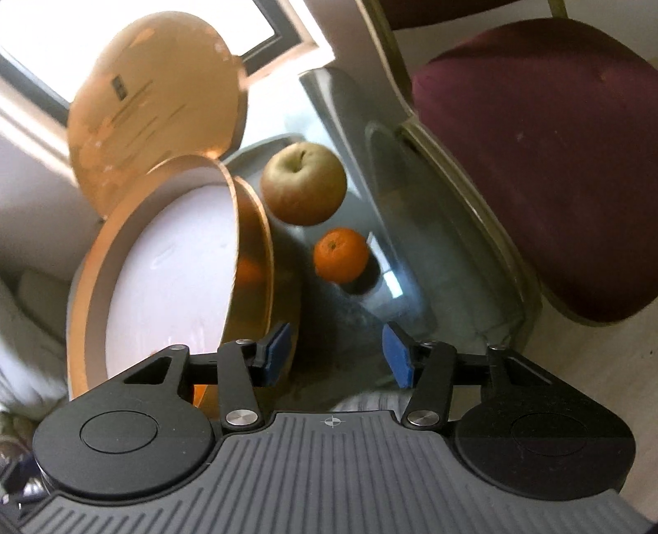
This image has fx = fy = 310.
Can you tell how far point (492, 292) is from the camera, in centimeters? ~21.2 cm
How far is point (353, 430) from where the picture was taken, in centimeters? ~5.5 cm
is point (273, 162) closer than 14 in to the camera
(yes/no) Yes
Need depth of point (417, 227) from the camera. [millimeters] ~261 mm
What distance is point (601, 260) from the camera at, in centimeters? ~15.1 cm
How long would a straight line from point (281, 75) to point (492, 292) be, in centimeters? ~53.6 cm
